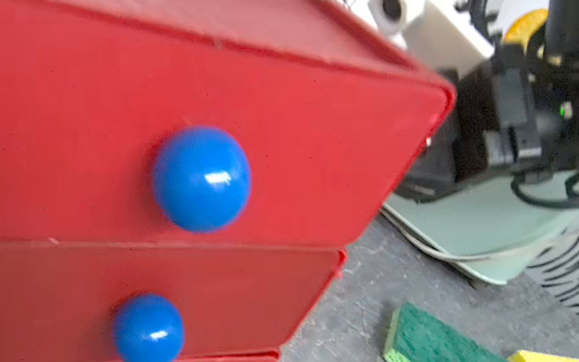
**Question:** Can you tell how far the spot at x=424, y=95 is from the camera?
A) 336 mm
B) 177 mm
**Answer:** B) 177 mm

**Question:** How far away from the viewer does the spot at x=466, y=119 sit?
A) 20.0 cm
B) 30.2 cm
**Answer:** B) 30.2 cm

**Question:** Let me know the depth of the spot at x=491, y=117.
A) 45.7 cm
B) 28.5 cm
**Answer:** B) 28.5 cm

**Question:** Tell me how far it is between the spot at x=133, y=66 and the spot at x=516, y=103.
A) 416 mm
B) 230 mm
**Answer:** B) 230 mm

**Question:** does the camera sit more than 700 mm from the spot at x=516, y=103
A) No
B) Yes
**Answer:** A) No

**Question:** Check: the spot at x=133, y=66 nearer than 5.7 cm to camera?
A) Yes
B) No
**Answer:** B) No

